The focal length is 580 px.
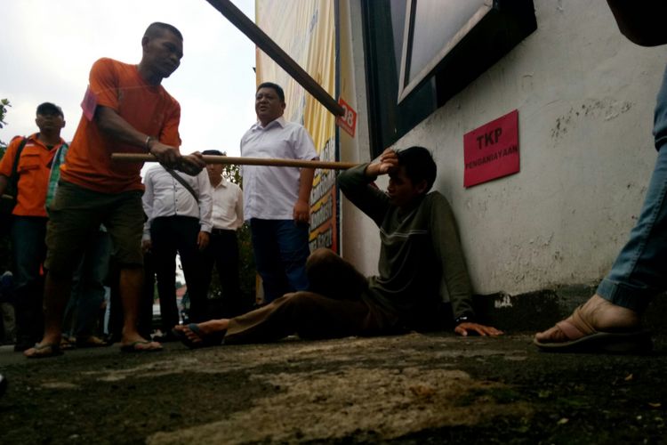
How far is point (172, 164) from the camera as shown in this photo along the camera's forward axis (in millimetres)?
2814

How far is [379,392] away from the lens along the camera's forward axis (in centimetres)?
110

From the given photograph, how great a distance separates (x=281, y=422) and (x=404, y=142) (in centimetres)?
268

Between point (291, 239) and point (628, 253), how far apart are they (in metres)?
2.66

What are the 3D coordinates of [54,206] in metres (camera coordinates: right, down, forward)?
(-1.35, -0.08, 2.78)

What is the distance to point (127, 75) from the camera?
2842mm

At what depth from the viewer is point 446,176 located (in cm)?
289

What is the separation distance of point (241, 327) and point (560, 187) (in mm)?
1476

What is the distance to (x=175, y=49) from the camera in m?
2.93

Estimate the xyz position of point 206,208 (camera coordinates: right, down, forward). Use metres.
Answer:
(-0.98, -0.11, 4.47)

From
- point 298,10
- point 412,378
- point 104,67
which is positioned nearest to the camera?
point 412,378

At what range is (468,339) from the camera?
2127mm

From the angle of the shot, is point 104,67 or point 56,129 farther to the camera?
point 56,129

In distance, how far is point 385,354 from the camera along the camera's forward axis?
1.75 meters

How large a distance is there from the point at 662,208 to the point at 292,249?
273 centimetres

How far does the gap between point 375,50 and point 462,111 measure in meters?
1.56

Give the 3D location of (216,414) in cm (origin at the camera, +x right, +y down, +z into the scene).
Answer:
(-20, 33, 100)

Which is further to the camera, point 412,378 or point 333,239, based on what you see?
point 333,239

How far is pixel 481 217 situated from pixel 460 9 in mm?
911

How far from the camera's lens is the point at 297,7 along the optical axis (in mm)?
6449

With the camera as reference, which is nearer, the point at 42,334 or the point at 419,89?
the point at 419,89

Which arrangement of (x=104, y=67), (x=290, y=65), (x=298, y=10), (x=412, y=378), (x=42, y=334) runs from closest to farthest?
1. (x=412, y=378)
2. (x=104, y=67)
3. (x=290, y=65)
4. (x=42, y=334)
5. (x=298, y=10)

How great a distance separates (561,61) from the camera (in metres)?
2.07
